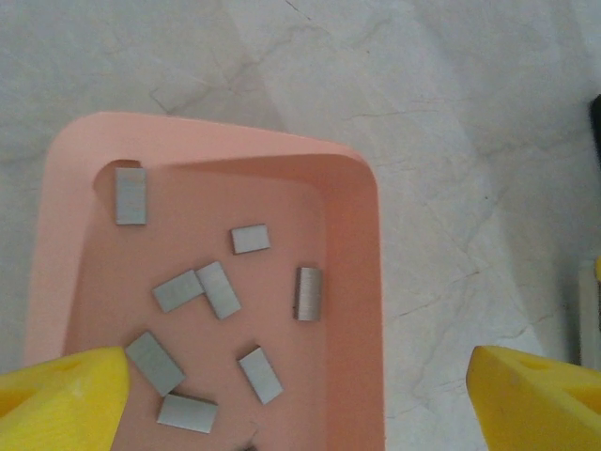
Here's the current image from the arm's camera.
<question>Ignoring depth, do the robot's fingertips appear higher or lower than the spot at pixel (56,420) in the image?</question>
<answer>higher</answer>
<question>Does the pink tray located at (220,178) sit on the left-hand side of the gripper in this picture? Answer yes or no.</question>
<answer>yes</answer>
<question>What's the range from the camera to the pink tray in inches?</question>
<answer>7.3 inches</answer>
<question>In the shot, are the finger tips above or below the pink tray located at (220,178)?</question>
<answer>below</answer>
